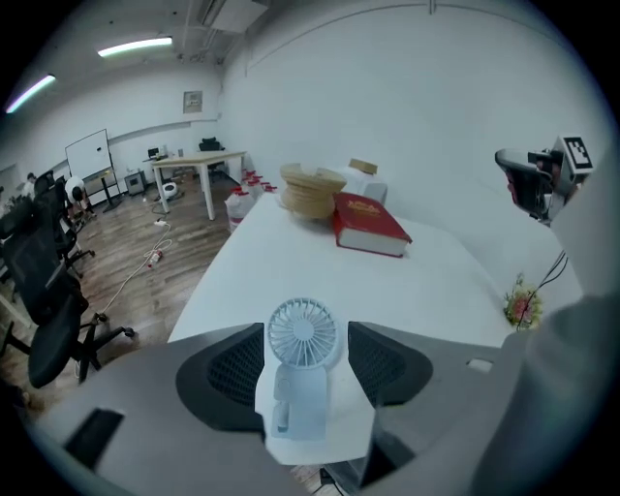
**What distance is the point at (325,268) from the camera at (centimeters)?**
27.0 centimeters

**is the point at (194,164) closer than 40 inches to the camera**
no

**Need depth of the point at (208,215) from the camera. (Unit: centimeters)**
180.7 centimeters

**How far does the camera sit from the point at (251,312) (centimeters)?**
18.3 centimeters

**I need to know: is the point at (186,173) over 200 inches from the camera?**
no

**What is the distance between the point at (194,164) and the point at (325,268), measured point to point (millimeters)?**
1928 millimeters

